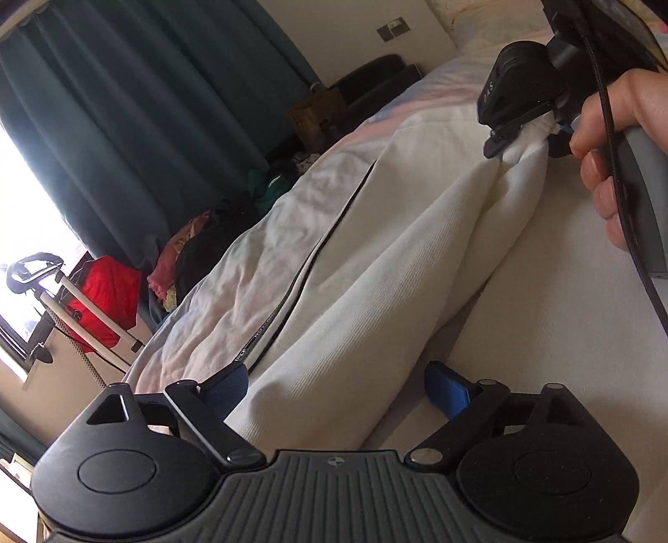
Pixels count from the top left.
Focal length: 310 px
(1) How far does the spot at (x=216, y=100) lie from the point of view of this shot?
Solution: 50.7 inches.
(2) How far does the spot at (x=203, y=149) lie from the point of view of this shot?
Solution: 51.9 inches.
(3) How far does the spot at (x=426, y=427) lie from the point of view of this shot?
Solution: 4.7 inches.
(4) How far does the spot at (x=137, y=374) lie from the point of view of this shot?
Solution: 14.4 inches.
